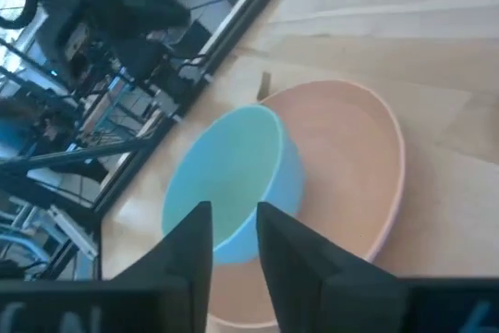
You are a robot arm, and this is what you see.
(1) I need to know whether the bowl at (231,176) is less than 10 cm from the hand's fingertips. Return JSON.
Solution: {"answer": false}
